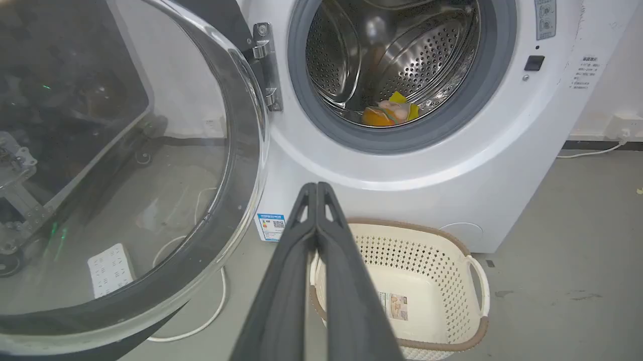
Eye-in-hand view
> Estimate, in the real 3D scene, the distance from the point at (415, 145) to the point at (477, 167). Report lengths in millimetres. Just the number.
121
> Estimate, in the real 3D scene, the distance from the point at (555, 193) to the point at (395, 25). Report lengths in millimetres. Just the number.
759
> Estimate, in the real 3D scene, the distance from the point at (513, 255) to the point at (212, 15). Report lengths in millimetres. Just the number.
826
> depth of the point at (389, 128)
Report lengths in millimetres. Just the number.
509
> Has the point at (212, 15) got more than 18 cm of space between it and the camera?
Yes.
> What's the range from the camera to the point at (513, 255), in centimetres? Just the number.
63
